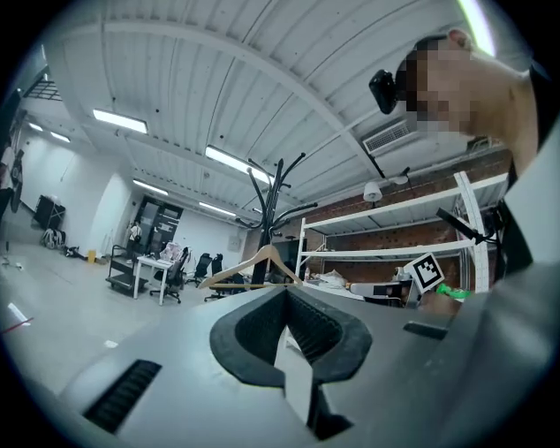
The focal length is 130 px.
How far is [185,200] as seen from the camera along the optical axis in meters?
4.032

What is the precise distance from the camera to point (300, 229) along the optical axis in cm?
320.7

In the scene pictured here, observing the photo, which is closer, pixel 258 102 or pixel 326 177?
pixel 258 102

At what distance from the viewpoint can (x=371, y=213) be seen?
49.93 inches

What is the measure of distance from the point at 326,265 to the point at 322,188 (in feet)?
5.218

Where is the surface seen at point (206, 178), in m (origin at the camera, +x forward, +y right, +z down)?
(3.068, -1.882, -1.149)

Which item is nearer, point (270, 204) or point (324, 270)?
point (270, 204)

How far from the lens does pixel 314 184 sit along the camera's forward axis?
8.801ft

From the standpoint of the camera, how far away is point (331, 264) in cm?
214.9

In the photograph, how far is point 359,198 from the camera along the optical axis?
214.4cm

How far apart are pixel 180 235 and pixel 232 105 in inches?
188.77

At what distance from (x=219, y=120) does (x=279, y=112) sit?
2.884ft

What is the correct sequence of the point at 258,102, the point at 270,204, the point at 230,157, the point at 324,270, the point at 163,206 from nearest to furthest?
the point at 270,204
the point at 258,102
the point at 230,157
the point at 324,270
the point at 163,206

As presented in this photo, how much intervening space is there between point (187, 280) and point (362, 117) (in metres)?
5.497

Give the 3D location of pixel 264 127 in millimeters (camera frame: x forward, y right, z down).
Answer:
(1606, -215, -1333)

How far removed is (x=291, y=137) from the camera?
1706mm

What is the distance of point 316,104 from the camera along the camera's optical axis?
103.3 centimetres
